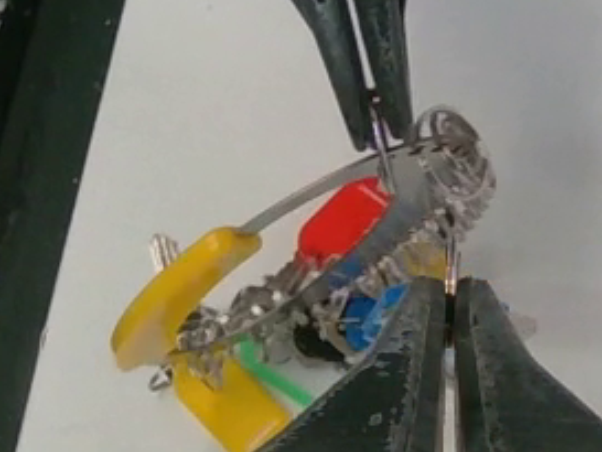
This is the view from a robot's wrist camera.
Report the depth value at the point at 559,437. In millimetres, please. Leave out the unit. 83
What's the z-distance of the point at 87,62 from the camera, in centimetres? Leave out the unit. 37.2
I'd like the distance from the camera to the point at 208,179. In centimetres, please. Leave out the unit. 35.5
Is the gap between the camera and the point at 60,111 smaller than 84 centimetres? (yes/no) yes
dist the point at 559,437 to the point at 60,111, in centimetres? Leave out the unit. 30.8
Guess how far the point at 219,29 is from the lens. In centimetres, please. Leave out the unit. 37.6
